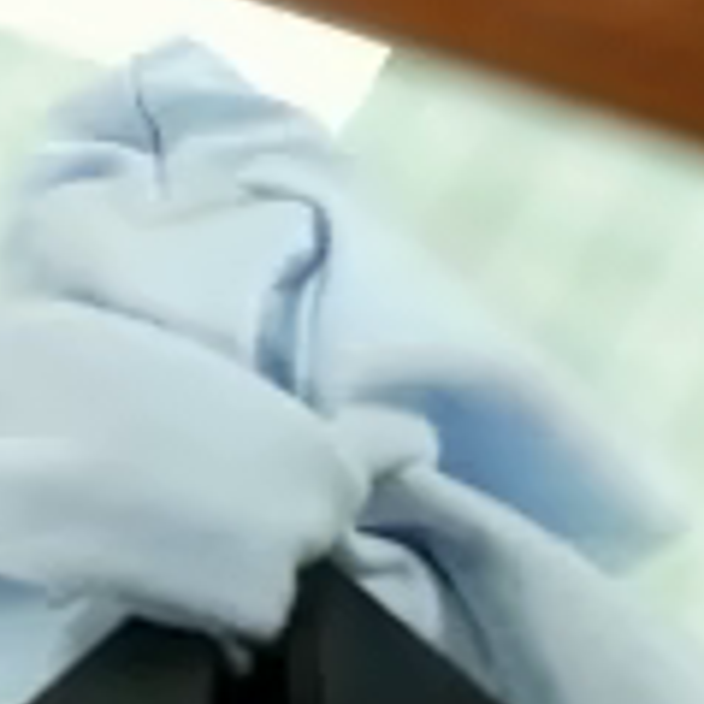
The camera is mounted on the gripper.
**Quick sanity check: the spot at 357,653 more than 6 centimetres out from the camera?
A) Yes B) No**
A

